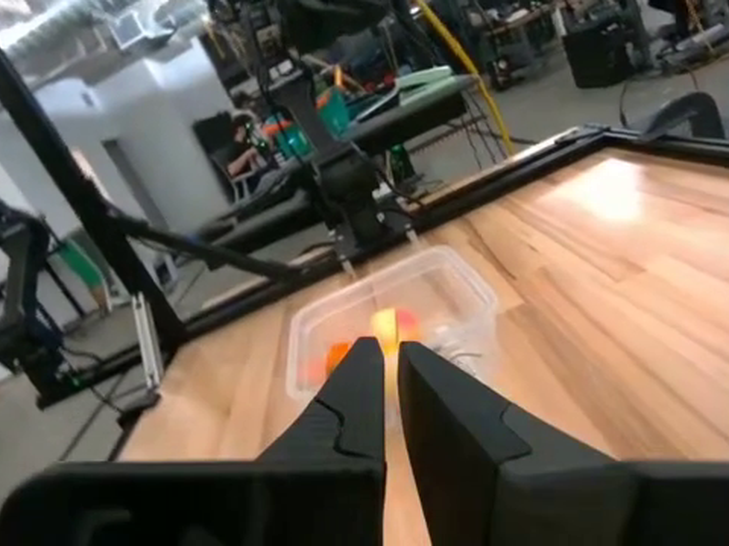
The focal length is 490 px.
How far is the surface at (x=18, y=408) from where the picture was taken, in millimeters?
3876 millimeters
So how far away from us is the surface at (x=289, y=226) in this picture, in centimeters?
111.4 centimeters
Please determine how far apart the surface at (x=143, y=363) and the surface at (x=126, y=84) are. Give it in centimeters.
511.4 centimeters
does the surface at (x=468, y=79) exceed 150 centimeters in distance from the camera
nope
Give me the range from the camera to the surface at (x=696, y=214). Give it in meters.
0.477 meters
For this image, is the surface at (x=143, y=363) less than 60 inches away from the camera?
yep
